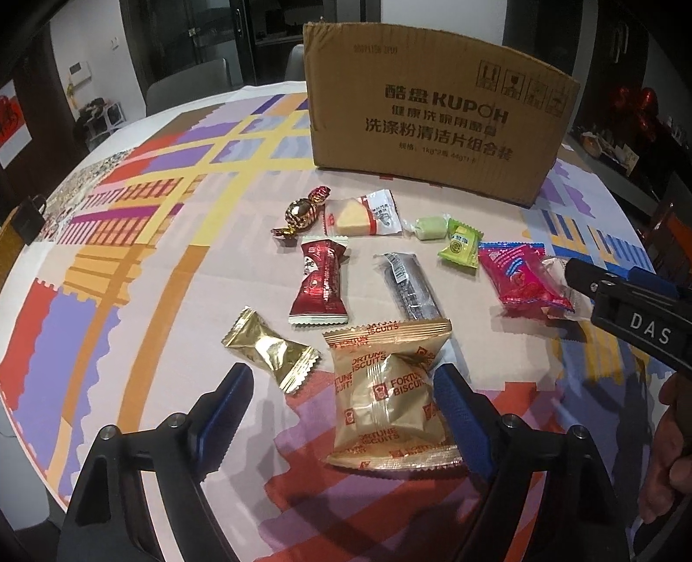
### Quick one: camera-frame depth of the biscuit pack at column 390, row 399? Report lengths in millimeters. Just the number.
101

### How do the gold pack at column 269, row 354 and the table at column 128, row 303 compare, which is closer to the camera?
gold pack

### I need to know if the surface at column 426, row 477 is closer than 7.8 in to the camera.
Yes.

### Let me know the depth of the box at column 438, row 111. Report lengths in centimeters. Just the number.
17.8

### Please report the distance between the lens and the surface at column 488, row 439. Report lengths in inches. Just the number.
2.4

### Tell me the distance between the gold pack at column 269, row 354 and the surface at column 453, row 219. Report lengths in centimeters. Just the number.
16.6

